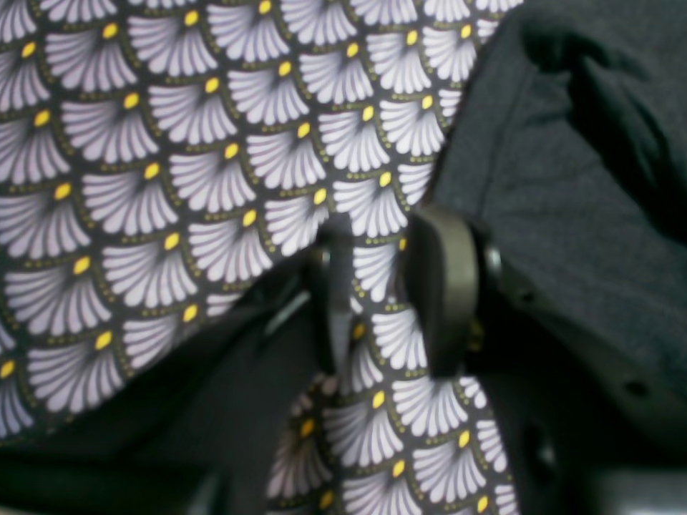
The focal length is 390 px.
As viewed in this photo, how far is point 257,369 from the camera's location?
0.075 metres

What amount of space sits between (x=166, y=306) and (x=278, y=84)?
9.3 cm

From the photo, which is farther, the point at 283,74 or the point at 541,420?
the point at 283,74

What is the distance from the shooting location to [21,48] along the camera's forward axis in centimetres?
15.1

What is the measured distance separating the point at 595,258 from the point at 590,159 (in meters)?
0.045

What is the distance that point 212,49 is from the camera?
6.13 inches

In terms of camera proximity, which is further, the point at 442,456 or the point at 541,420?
the point at 442,456

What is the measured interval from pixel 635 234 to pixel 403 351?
11.8 cm

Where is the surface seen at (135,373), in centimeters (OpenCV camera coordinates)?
(-6.9, 3.9, 14.0)

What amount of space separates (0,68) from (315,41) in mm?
110

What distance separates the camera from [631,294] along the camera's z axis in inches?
6.15

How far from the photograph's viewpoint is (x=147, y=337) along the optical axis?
142 mm

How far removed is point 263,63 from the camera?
0.514ft

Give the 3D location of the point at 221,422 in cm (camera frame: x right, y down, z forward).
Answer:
(-1.9, 2.6, 6.3)

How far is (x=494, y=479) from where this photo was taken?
0.476 feet

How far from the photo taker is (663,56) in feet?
0.561
